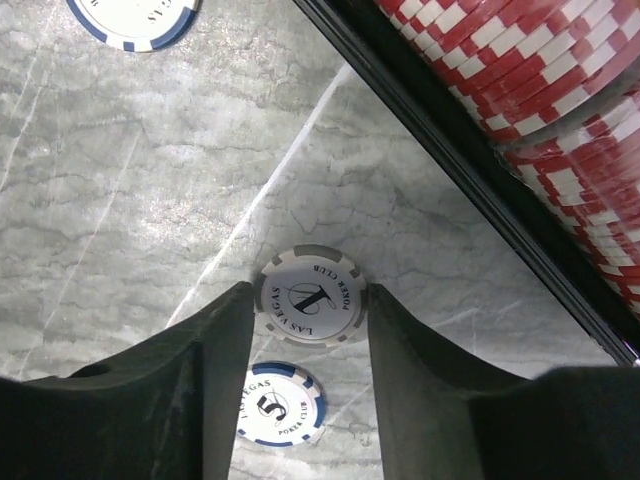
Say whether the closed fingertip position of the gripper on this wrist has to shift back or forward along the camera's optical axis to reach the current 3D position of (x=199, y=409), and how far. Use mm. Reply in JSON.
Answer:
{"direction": "back", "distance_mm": 60}

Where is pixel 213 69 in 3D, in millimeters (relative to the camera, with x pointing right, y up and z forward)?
(-32, 51, 129)

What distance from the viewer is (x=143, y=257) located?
0.506 feet

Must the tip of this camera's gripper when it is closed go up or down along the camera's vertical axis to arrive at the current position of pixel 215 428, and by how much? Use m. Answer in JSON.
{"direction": "down", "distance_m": 0.026}

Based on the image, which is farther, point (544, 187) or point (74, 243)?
point (74, 243)

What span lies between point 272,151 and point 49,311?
10.8cm

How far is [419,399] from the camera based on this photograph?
0.221 ft

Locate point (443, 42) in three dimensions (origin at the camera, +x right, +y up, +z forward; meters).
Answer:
(0.025, 0.039, 0.086)

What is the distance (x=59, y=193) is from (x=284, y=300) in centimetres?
8.5

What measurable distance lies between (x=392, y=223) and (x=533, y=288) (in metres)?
0.054

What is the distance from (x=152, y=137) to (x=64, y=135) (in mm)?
29

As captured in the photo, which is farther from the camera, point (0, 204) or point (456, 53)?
point (0, 204)

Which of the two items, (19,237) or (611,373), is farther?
(19,237)

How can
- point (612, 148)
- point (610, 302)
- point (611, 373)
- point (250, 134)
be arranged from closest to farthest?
point (611, 373), point (612, 148), point (610, 302), point (250, 134)

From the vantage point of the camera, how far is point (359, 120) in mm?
131

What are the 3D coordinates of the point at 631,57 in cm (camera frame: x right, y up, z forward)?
(5.7, 3.3, 7.8)

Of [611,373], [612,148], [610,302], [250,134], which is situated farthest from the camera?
[250,134]

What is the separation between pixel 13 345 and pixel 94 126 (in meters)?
0.100

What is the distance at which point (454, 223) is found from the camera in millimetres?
141

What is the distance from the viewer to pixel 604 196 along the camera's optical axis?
0.090 meters

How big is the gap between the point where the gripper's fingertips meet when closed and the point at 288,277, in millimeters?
9

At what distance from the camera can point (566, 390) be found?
0.107 ft

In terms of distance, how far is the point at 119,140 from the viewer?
0.456 ft

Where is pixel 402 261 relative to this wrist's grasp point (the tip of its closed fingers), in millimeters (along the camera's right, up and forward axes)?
(32, 11, -2)

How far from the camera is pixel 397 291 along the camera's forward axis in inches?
5.97

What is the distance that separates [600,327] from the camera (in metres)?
0.112
